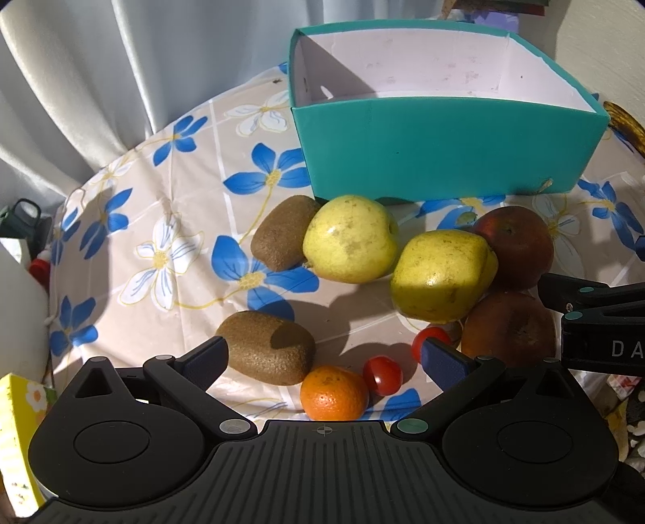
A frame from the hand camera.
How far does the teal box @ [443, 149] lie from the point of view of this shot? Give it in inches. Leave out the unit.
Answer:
8.0
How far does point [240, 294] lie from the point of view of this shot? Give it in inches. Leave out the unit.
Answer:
9.4
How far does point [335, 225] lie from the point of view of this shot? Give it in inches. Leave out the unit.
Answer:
7.5
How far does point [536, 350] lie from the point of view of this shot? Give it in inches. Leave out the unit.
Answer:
5.3
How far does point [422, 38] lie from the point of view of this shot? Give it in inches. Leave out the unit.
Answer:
11.1
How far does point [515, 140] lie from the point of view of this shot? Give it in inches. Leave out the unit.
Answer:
7.4
